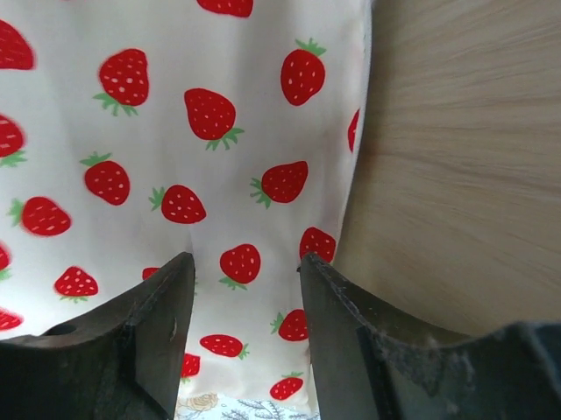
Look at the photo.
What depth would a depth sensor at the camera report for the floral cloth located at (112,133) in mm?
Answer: 130
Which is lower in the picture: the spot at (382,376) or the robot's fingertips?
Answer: the spot at (382,376)
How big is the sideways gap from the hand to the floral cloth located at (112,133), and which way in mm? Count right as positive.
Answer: -46
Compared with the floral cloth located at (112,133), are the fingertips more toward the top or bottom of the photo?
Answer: bottom
